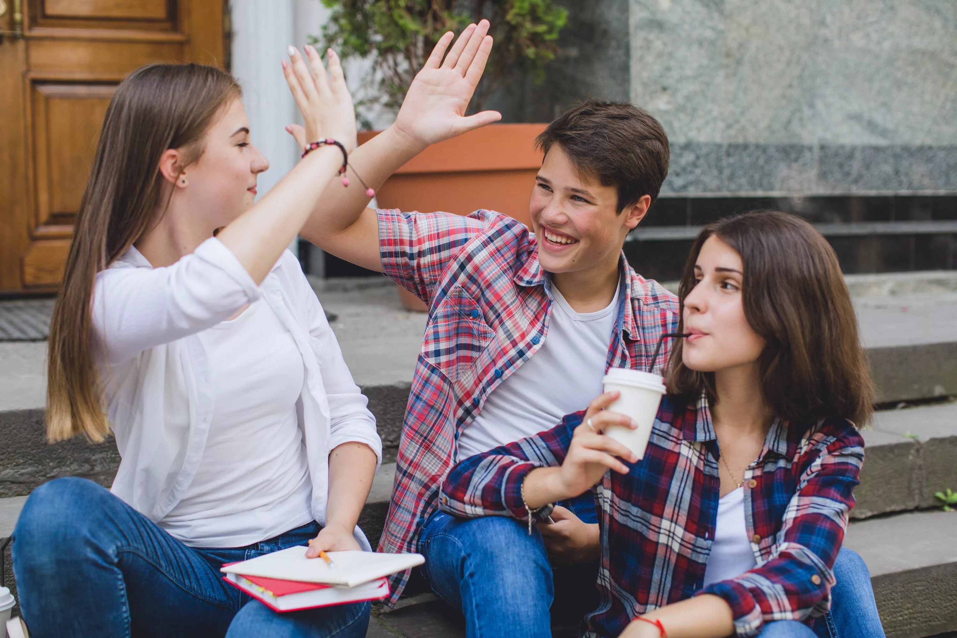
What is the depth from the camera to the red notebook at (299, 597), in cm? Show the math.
Opposite edges: (225, 581), (389, 586)
Actual size across the line of sight ≈ 26.7 cm
Apparent size = sqrt((389 - 225)^2 + (586 - 581)^2) = 164 px
Focal length ≈ 930 px
Depth = focal length * actual size / apparent size = 930 * 26.7 / 164 = 151.4 cm
